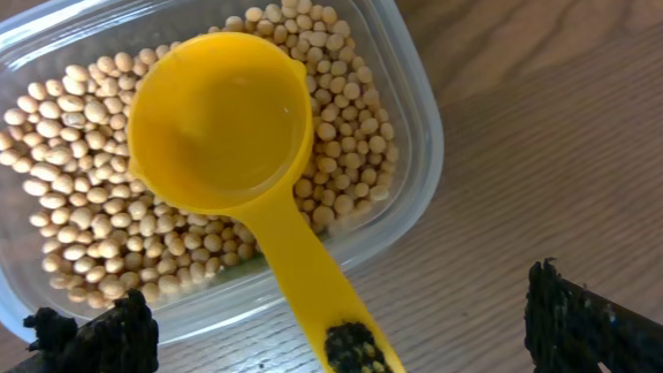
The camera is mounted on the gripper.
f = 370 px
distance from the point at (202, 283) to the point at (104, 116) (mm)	76
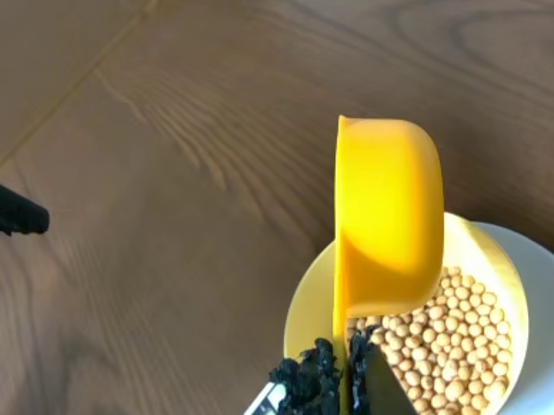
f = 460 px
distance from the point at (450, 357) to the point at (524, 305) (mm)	58
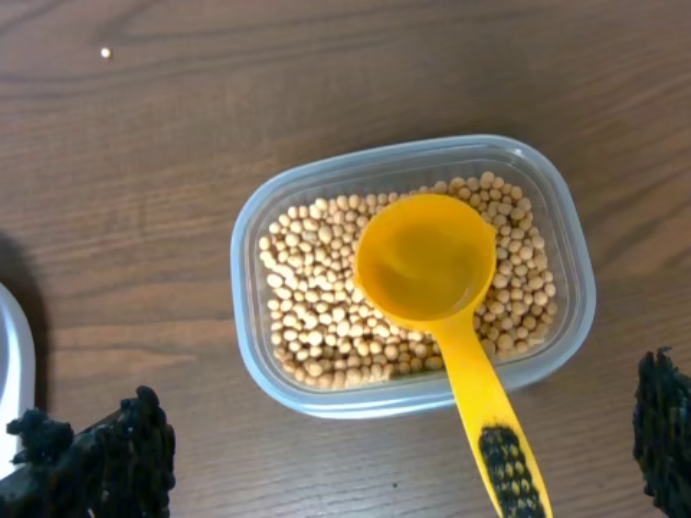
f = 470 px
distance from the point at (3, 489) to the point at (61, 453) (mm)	9
